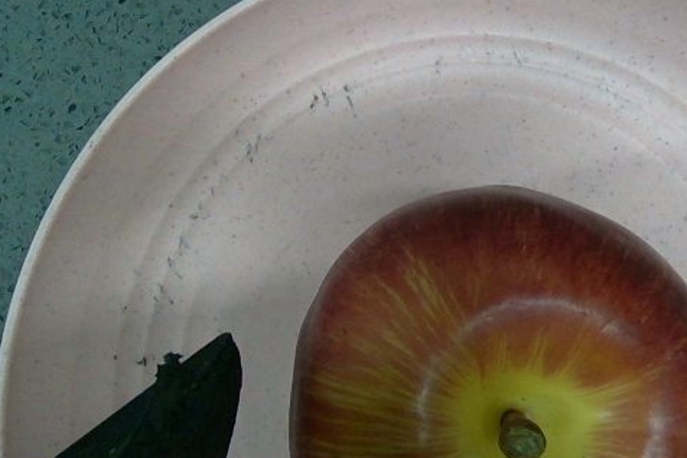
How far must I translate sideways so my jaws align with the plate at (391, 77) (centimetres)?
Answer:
Something like 1.9 centimetres to the left.
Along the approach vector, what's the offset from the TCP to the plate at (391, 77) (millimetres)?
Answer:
Approximately 85 millimetres.
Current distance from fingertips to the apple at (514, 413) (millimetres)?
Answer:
19 millimetres, roughly.
